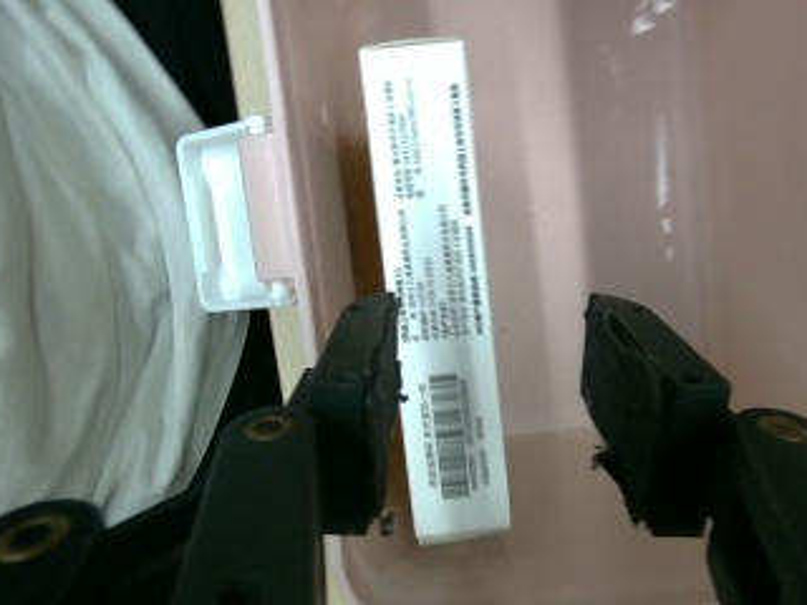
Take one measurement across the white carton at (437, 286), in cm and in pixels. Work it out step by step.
Actual size: about 13.7 cm
Endpoints: (410, 42), (465, 538)
Size in the image = sqrt((465 - 410)^2 + (538 - 42)^2) = 499 px
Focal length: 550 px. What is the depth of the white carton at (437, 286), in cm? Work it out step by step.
Distance = focal length * actual size / size in the image = 550 * 13.7 / 499 = 15.1 cm
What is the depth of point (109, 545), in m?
0.056
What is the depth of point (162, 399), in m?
0.277
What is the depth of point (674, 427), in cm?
7.2
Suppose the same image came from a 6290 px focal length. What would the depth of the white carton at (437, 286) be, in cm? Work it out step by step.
Distance = focal length * actual size / size in the image = 6290 * 13.7 / 499 = 172.7 cm
